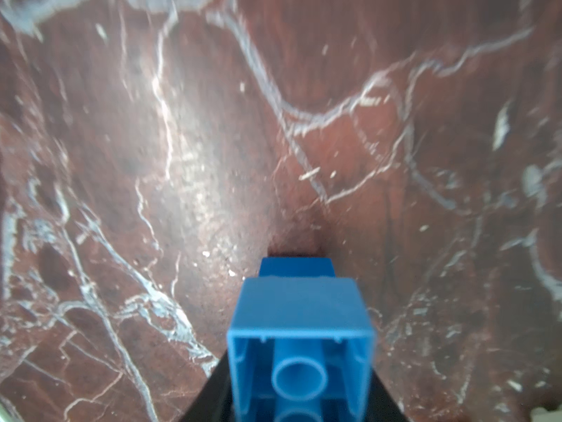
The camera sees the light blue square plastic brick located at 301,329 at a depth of 5.1 cm.
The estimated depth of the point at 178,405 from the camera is 15.1 cm.
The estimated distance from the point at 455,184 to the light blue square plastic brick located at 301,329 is 9.3 cm.
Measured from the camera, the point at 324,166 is 10.1 cm away.
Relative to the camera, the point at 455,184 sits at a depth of 10.0 cm.
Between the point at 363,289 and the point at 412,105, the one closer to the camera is the point at 412,105.
